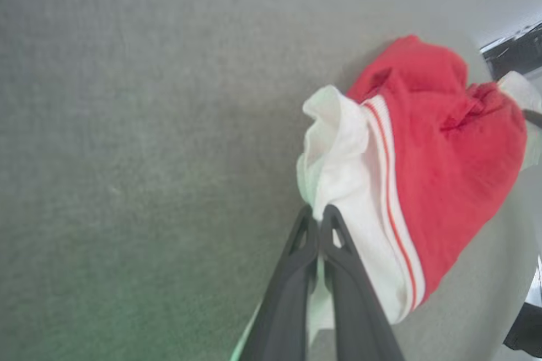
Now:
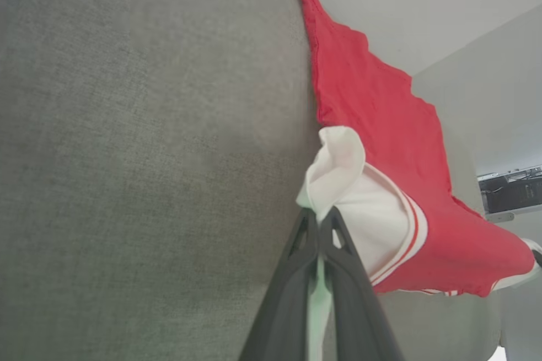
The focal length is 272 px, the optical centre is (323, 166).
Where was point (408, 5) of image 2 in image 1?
out of view
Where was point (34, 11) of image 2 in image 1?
out of view
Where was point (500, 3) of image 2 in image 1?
out of view
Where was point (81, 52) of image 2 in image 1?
out of view
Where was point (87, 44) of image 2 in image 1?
out of view
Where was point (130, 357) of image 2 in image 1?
out of view
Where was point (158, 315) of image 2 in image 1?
out of view
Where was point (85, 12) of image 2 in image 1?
out of view
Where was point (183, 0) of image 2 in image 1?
out of view
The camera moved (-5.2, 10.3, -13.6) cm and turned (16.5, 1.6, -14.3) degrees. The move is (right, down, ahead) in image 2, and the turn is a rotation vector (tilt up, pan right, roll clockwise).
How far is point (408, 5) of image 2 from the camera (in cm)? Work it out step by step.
Same point in image 1: out of view, so can't triangulate
Depth: about 57.7 cm
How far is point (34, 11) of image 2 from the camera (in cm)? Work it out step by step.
Same point in image 1: out of view, so can't triangulate
Depth: about 13.0 cm
